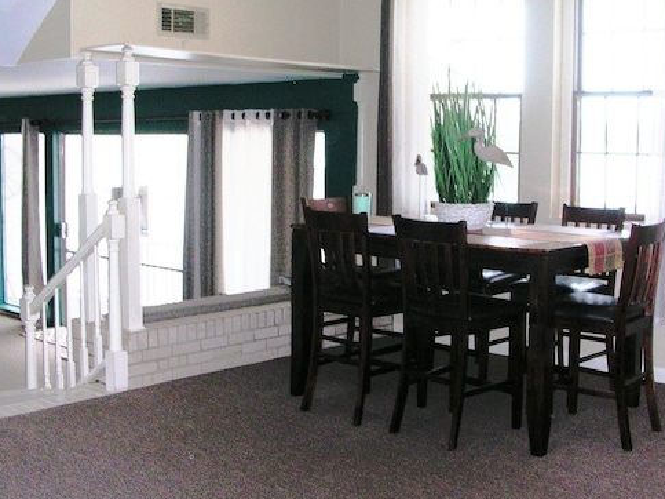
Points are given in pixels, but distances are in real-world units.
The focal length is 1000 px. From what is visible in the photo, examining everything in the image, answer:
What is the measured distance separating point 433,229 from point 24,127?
7.55 metres

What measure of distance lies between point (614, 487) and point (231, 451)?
1.58 meters

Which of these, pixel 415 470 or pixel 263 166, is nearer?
pixel 415 470

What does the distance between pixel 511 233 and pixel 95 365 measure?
2.30 metres

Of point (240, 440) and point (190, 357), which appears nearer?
point (240, 440)

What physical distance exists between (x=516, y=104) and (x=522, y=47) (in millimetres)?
338

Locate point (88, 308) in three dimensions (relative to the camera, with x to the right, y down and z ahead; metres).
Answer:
(-1.38, 0.33, 5.70)

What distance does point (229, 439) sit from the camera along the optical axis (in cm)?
442

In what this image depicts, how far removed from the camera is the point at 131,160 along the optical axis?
17.4 feet

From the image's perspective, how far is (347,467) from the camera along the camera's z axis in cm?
402

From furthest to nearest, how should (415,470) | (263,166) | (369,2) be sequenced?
(263,166) → (369,2) → (415,470)

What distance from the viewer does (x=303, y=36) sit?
655cm

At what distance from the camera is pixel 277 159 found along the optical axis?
24.7 ft

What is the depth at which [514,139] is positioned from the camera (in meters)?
6.09

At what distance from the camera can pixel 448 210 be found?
15.7ft

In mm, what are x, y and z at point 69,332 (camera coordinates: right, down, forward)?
(-1445, 459, 5550)

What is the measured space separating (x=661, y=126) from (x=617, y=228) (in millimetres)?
601

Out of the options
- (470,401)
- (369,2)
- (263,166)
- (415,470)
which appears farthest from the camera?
(263,166)

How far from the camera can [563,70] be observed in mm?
5787

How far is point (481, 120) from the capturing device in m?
4.91

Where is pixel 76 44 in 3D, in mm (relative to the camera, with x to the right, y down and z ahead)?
(-1331, -1064, 5268)

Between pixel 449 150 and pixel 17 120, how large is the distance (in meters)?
7.53
